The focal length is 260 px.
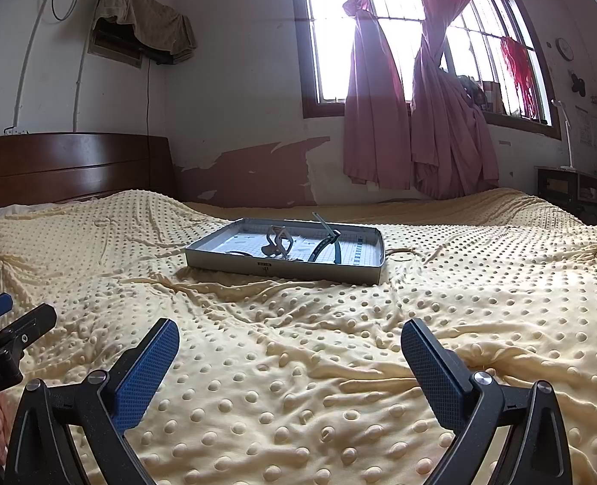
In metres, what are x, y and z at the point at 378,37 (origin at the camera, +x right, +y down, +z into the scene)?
(0.447, -1.105, 1.062)

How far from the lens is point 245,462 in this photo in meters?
0.11

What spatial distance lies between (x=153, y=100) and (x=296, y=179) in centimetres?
101.8

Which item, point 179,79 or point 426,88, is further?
point 179,79

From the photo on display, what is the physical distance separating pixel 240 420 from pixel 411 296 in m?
0.24

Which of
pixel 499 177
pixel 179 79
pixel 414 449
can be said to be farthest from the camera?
pixel 179 79

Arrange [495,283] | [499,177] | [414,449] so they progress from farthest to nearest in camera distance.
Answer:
[499,177] → [495,283] → [414,449]

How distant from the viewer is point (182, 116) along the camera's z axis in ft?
4.61

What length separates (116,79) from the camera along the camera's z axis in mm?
962

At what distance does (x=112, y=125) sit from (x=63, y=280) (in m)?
1.05

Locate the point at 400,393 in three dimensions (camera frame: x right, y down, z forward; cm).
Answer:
(7.3, 10.5, 15.3)

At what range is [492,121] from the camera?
1.09 meters

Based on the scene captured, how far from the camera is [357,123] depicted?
3.950ft

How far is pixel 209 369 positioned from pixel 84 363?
16.9cm

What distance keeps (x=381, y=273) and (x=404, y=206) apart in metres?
0.90

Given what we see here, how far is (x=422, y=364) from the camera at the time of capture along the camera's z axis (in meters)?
0.09

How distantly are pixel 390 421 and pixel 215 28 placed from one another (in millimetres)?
1948

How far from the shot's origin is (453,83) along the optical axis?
42.58 inches

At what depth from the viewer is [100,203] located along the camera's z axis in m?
0.66

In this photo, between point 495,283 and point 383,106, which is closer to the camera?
point 495,283

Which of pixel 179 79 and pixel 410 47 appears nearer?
pixel 410 47

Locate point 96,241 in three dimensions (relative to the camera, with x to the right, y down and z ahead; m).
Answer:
(-0.508, -0.004, 0.524)

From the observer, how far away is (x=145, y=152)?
3.953 ft
